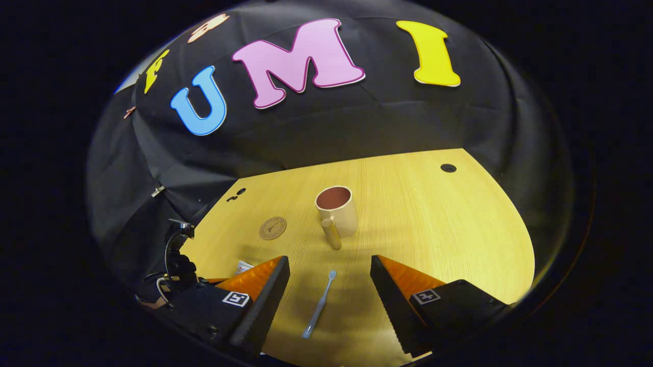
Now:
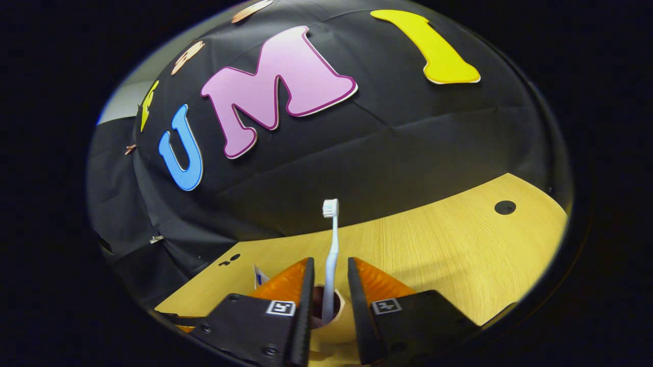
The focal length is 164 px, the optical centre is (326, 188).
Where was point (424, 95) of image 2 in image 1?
[409, 87]
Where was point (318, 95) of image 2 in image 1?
[337, 76]
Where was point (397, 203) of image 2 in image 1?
[373, 150]
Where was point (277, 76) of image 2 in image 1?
[309, 57]
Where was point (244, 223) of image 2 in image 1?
[253, 160]
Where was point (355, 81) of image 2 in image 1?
[364, 72]
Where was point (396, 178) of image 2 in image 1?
[375, 134]
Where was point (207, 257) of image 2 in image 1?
[206, 200]
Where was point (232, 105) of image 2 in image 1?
[267, 71]
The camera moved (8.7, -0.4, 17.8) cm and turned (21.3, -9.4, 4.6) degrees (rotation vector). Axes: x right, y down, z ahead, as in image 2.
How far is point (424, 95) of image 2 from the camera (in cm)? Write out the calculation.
Match in image 1: (409, 87)
Lens distortion: too large to triangulate
Estimated depth: about 22.0 cm
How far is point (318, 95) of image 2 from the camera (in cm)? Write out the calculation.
Match in image 1: (337, 76)
Lens distortion: too large to triangulate
Estimated depth: about 26.3 cm
